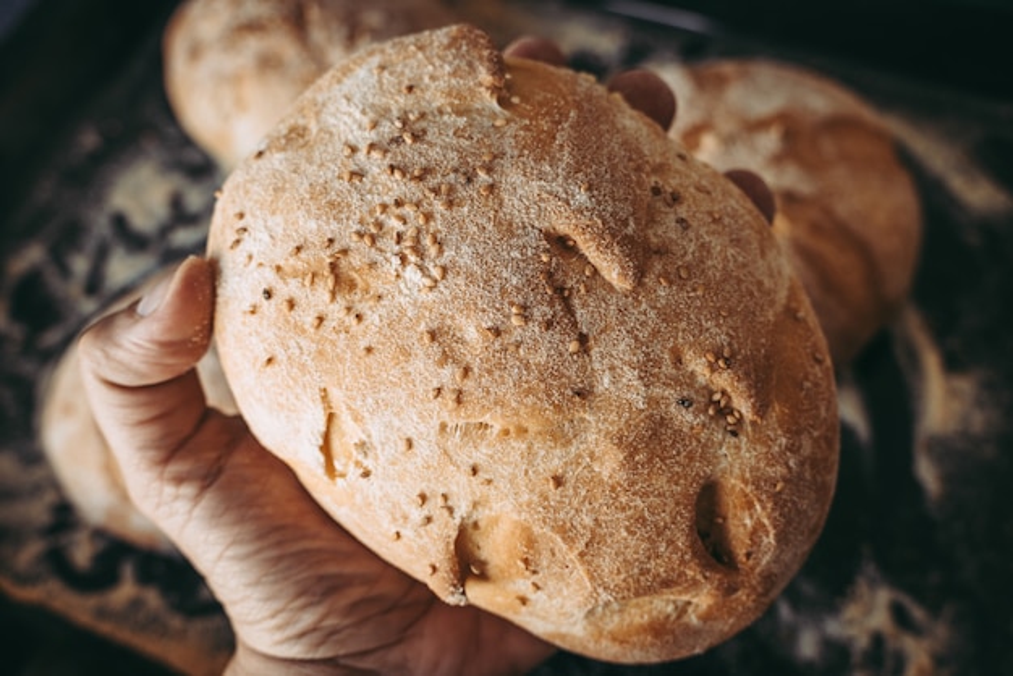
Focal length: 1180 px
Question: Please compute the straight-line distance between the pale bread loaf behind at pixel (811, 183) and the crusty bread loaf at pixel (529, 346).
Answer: approx 193 mm

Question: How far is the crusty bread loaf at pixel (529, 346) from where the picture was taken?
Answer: About 302 mm.

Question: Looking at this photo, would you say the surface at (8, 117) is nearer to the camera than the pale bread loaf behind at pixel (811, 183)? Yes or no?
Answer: no

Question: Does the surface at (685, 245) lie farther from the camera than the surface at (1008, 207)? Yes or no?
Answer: no

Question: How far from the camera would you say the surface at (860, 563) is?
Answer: Close to 450 mm.

